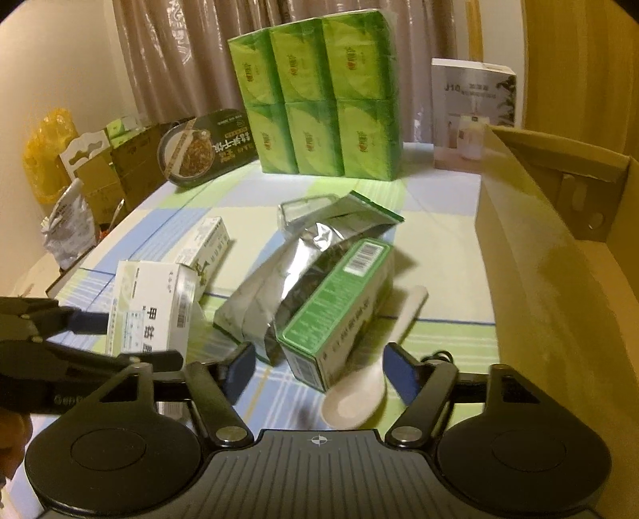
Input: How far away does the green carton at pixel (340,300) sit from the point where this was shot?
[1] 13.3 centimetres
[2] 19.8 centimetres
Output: [2] 19.8 centimetres
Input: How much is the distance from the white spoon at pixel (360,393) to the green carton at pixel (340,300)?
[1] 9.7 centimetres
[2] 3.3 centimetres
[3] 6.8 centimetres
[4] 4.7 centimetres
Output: [3] 6.8 centimetres
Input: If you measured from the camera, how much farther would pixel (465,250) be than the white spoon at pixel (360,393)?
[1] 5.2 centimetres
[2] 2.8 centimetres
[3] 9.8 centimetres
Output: [3] 9.8 centimetres
